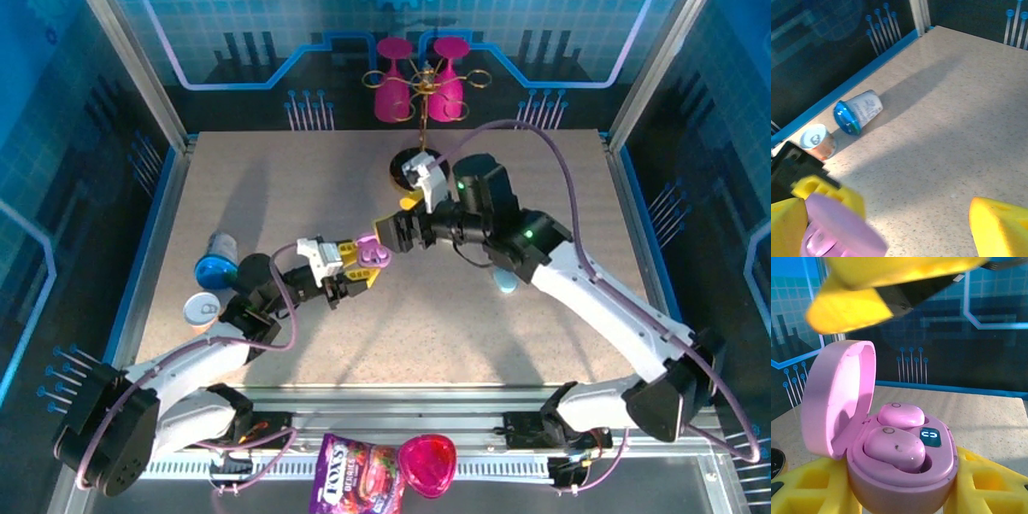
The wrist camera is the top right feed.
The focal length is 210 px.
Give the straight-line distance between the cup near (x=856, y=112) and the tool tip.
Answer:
approx 43.4 centimeters
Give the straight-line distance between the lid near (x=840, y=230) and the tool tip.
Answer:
approx 3.2 centimeters
